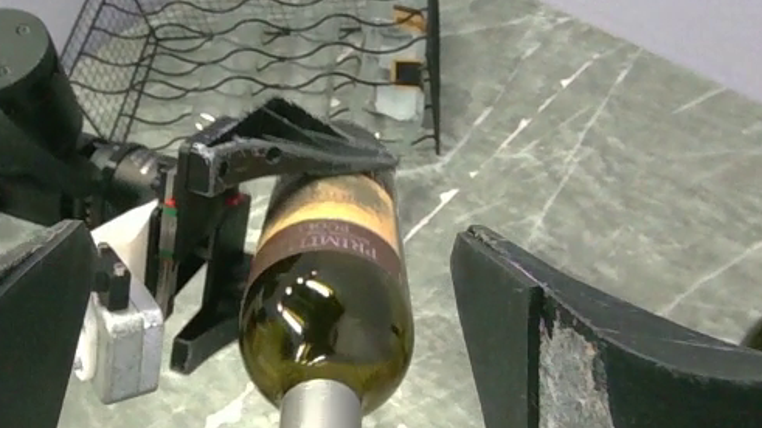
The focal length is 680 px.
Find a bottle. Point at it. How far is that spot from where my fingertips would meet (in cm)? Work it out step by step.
Where the fingertips would meet: at (273, 236), depth ≈ 14.9 cm
Bottle: at (326, 321), depth ≈ 25.6 cm
Ahead = object depth - fingertip depth = 25.6 - 14.9 = 10.7 cm
Right of the fingertips ≈ 1.6 cm
Down from the fingertips ≈ 4.6 cm
Straight-line distance = sqrt(ahead^2 + right^2 + down^2) = sqrt(10.7^2 + 1.6^2 + 4.6^2) = 11.8 cm
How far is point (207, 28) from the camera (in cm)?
89.6
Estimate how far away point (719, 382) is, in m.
0.055
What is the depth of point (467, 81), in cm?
75.5
